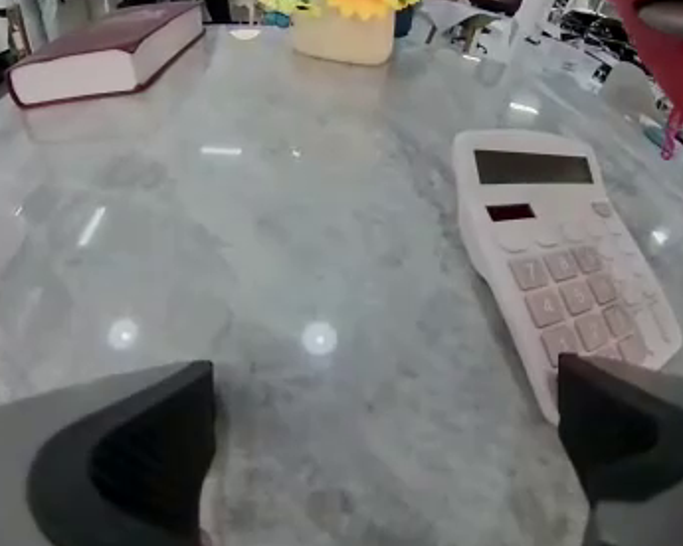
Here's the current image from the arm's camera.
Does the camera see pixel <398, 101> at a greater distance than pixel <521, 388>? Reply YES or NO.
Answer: YES
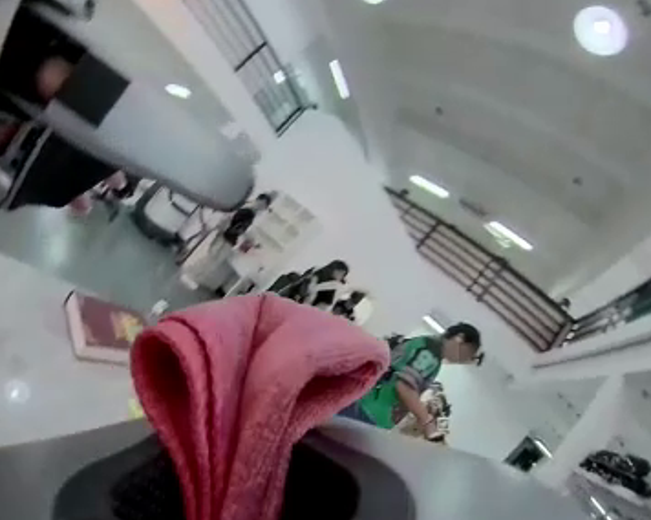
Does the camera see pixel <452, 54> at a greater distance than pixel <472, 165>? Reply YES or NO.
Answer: NO
